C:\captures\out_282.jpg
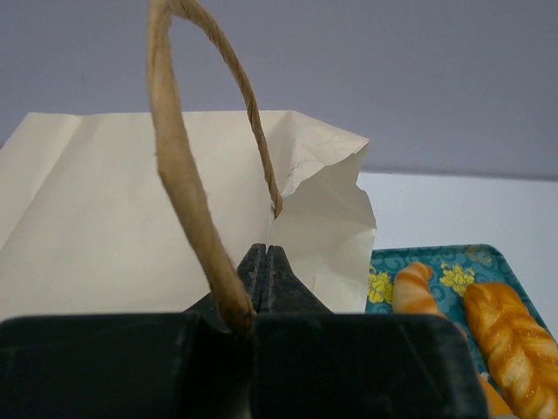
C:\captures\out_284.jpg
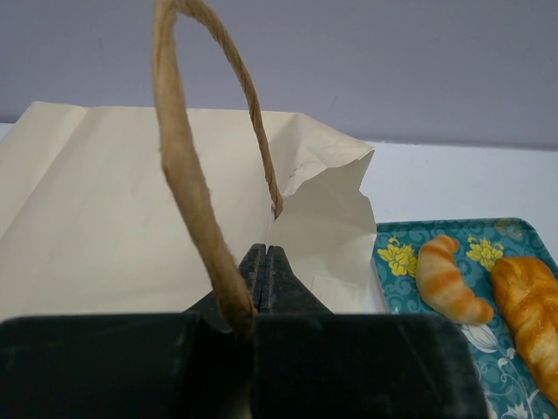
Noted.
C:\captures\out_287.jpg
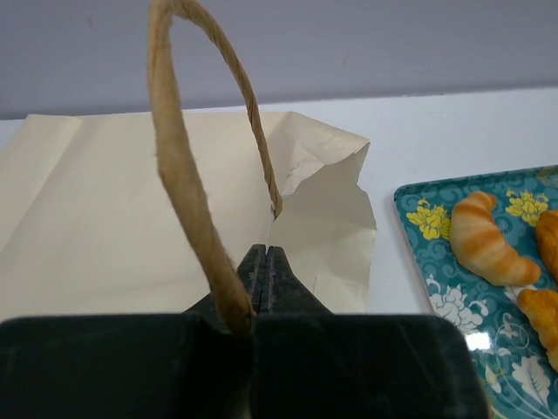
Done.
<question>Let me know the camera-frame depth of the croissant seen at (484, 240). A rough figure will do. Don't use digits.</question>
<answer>fourteen inches</answer>
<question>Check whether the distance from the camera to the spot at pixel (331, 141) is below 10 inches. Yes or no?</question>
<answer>yes</answer>
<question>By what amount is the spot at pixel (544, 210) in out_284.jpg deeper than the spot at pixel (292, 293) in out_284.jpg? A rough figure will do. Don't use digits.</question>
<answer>eighteen inches</answer>
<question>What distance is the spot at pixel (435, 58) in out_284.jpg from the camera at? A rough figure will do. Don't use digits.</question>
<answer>eighteen inches</answer>
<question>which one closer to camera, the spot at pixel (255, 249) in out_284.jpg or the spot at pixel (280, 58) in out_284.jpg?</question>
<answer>the spot at pixel (255, 249) in out_284.jpg</answer>
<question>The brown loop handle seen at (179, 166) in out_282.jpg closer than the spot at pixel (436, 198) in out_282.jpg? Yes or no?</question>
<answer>yes</answer>
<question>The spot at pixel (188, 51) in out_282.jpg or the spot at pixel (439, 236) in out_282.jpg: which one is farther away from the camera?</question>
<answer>the spot at pixel (439, 236) in out_282.jpg</answer>
